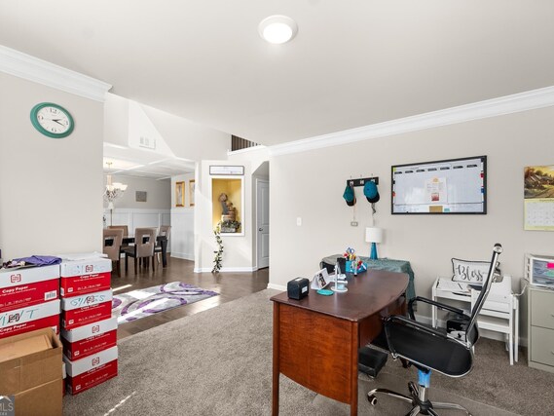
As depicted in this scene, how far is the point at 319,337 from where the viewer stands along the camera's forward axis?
1.55 meters

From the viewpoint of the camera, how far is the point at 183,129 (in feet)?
19.1

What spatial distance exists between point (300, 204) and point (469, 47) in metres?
2.87

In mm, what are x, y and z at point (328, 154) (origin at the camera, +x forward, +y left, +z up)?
(4237, -764, 802)

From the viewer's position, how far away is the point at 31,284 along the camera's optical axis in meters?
1.76

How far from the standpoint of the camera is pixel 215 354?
2.55m

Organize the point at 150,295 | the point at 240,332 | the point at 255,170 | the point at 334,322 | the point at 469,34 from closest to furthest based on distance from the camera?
the point at 334,322, the point at 469,34, the point at 240,332, the point at 150,295, the point at 255,170

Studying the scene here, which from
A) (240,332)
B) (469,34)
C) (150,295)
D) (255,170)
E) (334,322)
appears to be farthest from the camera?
(255,170)

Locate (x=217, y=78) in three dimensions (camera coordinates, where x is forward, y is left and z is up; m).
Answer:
(2.43, 0.52, 1.13)

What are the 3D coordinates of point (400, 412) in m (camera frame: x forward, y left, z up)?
(1.88, -0.81, -1.34)

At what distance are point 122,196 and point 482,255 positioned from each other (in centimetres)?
853

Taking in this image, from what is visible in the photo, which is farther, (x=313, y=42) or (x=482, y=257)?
(x=482, y=257)

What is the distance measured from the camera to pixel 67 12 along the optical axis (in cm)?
160

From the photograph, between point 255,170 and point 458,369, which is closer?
point 458,369

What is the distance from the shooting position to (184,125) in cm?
583

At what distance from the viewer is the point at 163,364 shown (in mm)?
2339

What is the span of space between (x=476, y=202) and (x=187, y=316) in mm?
3583

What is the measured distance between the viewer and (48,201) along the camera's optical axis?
220cm

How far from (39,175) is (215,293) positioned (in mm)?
2943

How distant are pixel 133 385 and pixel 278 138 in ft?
11.5

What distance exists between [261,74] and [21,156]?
1.99m

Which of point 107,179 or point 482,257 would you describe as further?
point 107,179

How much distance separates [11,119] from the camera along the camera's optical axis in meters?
2.01
